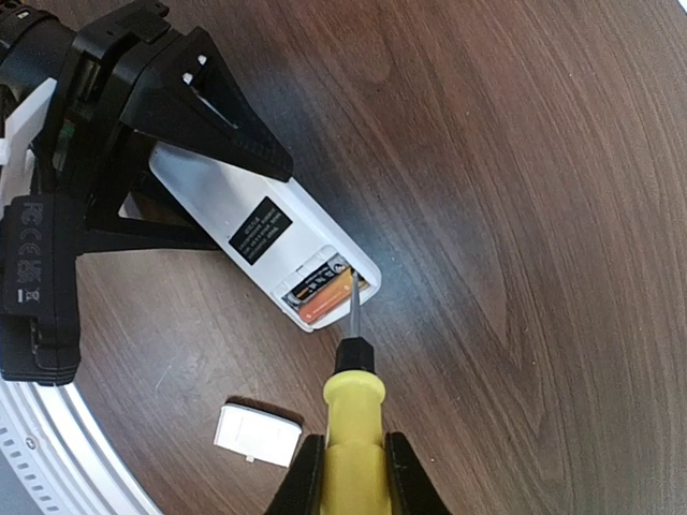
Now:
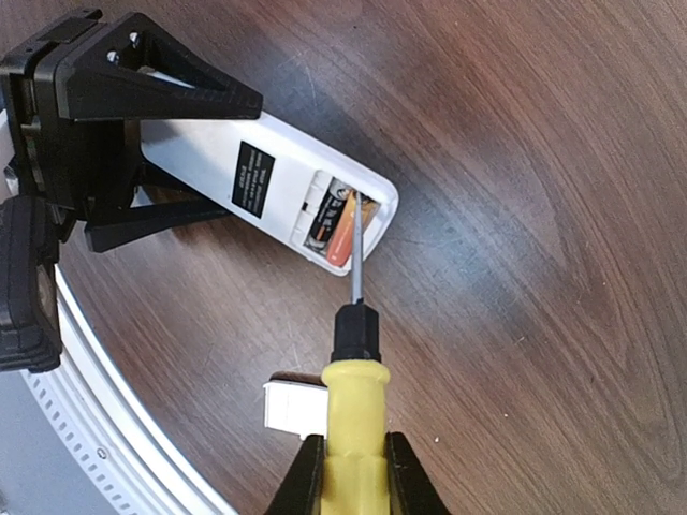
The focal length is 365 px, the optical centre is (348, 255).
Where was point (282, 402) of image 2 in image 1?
[235, 424]
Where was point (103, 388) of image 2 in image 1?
hidden
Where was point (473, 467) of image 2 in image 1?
hidden
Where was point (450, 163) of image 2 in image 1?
[431, 241]
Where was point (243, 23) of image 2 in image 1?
[273, 49]
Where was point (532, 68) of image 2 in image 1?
[520, 170]
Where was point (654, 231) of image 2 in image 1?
[583, 325]
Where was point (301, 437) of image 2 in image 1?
[247, 457]
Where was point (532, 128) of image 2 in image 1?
[506, 224]
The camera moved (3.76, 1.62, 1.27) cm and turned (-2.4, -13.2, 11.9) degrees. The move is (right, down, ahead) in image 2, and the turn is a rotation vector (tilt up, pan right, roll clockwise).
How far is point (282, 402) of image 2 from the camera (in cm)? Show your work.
Match in image 1: (235, 424)
Lens distortion: too large to triangulate
Depth by eye: about 19.5 cm
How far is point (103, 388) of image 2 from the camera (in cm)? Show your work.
Match in image 1: hidden, so can't triangulate
Depth by eye: about 21.6 cm
